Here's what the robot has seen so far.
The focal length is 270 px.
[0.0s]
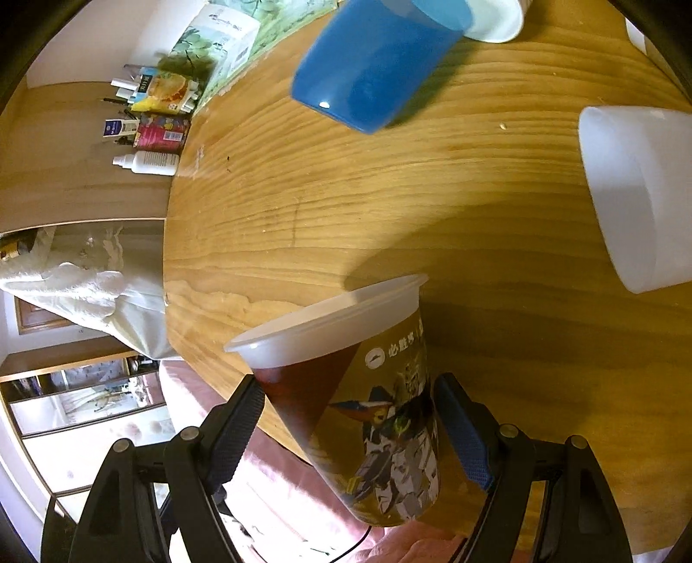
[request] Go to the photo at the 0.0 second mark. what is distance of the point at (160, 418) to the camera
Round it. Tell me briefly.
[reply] Maybe 78 in.
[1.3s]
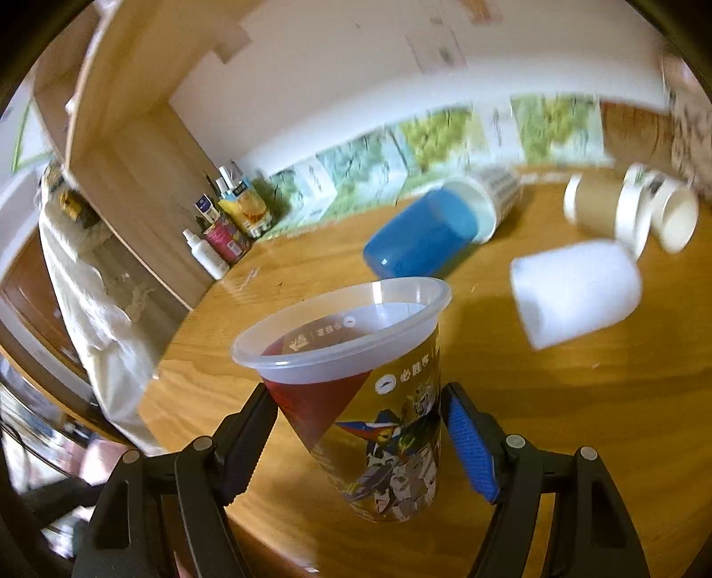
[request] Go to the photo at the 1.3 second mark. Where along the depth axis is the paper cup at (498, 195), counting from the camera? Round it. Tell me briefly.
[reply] Estimated at 9 in.
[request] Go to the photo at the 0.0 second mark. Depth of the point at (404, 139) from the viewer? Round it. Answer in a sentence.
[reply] It's roughly 5 in from the lens.
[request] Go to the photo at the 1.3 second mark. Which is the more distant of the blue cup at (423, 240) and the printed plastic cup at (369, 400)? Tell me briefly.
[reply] The blue cup.
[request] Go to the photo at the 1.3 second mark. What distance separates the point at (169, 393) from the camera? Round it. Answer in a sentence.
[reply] It's 14 in away.
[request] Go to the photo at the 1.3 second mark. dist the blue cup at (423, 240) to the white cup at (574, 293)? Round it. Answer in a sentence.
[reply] It's about 6 in.
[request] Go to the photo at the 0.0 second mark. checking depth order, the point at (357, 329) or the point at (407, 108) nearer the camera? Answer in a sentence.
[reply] Pretty sure it's the point at (357, 329).
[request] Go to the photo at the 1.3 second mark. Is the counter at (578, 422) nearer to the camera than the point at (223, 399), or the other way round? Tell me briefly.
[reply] Closer: the counter at (578, 422)
